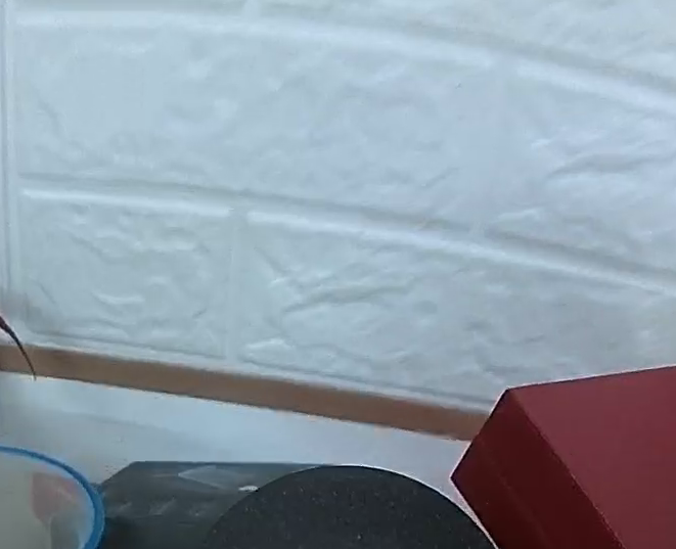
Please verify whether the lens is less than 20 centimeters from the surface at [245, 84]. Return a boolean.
false
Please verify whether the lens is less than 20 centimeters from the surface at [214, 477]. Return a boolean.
false
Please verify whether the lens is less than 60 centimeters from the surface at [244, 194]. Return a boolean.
true
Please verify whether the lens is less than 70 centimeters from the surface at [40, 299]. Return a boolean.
true
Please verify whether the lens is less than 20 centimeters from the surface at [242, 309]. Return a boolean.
false
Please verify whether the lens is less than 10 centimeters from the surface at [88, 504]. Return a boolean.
false
